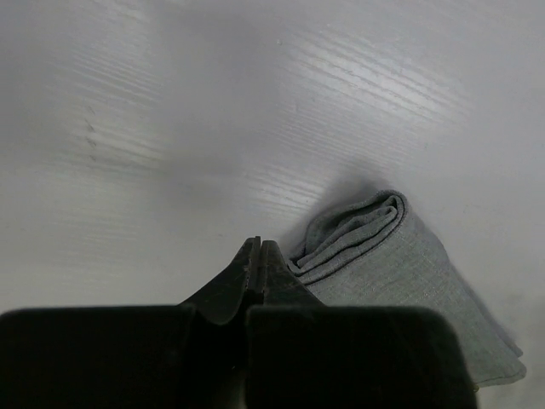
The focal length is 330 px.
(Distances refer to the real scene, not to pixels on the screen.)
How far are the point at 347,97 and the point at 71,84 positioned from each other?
0.430ft

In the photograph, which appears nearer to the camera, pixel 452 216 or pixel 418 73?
pixel 418 73

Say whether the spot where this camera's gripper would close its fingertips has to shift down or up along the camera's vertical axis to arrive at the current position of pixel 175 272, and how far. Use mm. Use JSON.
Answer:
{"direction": "down", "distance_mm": 22}

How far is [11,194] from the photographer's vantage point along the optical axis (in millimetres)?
162

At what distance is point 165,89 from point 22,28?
0.058 m

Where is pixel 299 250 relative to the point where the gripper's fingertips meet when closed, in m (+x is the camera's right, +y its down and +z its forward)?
(0.021, 0.009, 0.058)

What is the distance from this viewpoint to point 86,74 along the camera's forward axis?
0.476ft

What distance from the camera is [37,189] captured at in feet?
0.535

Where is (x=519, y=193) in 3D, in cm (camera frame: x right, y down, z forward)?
(16.9, -1.1, 22.8)

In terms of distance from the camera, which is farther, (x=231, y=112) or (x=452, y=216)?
(x=452, y=216)

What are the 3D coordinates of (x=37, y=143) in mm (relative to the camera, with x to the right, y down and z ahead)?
(-111, -31, 154)

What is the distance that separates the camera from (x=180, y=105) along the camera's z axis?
0.159 m

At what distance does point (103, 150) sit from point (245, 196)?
75 millimetres

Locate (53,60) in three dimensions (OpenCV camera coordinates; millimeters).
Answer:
(-94, -63, 140)

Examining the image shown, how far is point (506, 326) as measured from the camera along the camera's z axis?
29.7cm

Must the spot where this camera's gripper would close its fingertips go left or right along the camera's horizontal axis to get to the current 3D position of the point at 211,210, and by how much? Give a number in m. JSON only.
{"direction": "left", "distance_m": 0.030}

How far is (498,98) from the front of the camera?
191mm

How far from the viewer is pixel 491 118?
0.642ft

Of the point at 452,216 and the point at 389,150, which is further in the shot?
the point at 452,216

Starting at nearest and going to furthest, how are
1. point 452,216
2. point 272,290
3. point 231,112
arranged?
point 272,290, point 231,112, point 452,216

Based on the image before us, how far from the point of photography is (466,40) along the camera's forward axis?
171mm

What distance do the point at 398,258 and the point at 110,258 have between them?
0.165m

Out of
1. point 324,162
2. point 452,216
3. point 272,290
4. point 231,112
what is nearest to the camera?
point 272,290

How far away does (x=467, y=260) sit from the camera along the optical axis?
0.810 feet

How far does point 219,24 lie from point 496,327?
1.057 ft

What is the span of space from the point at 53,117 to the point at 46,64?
0.073 ft

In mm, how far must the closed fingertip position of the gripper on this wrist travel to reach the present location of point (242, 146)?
56
